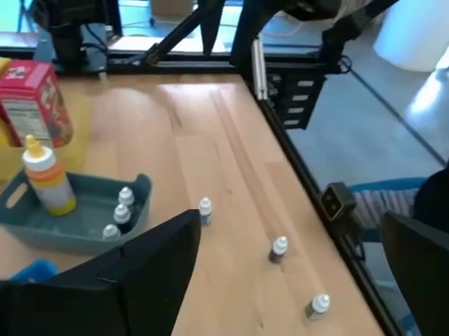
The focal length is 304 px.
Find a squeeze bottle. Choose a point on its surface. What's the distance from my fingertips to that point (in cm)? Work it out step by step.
Where the fingertips would meet: pixel (289, 223), depth ≈ 11.0 cm
Squeeze bottle: pixel (47, 176), depth ≈ 34.2 cm
Forward = object depth - fingertip depth = 34.2 - 11.0 = 23.2 cm
Right of the fingertips ≈ -25.5 cm
Down from the fingertips ≈ -1.3 cm
Total distance = sqrt(forward^2 + right^2 + down^2) = sqrt(23.2^2 + (-25.5)^2 + (-1.3)^2) = 34.5 cm
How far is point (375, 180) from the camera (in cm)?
180.0
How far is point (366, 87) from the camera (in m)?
2.619
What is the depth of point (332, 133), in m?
2.049
